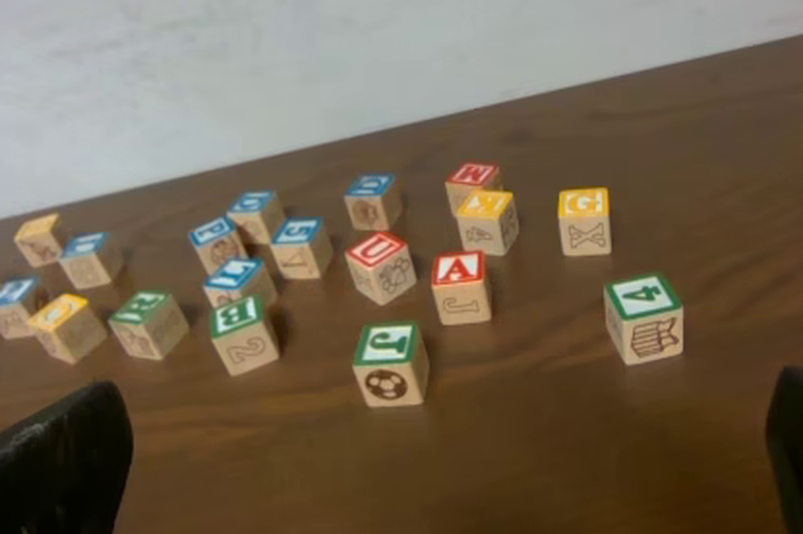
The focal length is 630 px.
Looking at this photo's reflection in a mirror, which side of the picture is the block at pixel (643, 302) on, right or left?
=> left
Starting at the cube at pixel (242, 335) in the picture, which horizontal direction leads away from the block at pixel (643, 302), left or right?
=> left
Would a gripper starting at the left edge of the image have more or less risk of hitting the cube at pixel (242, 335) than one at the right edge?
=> more
